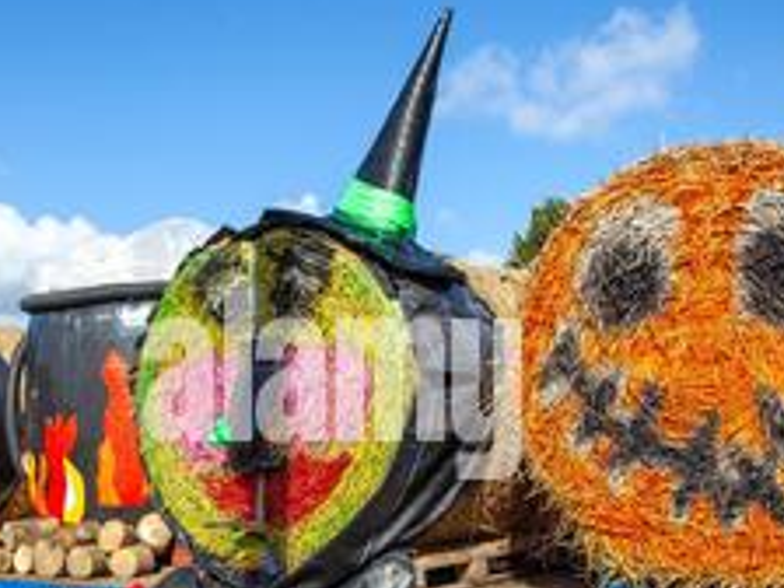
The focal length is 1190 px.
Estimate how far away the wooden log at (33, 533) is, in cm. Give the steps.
Endpoints: (1, 536), (60, 526)
Real size ≈ 33.2 cm
Apparent size = √((60 - 1)² + (536 - 526)²) = 60 px
Distance from the camera = focal length · real size / apparent size = 1190 · 33.2 / 60 = 658.5 cm
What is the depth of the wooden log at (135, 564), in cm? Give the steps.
Endpoints: (109, 569), (154, 553)
Real size ≈ 24.8 cm
Apparent size = √((154 - 109)² + (569 - 553)²) = 48 px
Distance from the camera = focal length · real size / apparent size = 1190 · 24.8 / 48 = 614.8 cm
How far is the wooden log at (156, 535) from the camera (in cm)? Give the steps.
Endpoints: (156, 512), (157, 559)
Real size ≈ 25.0 cm
Apparent size = √((157 - 156)² + (559 - 512)²) = 47 px
Distance from the camera = focal length · real size / apparent size = 1190 · 25.0 / 47 = 633.0 cm
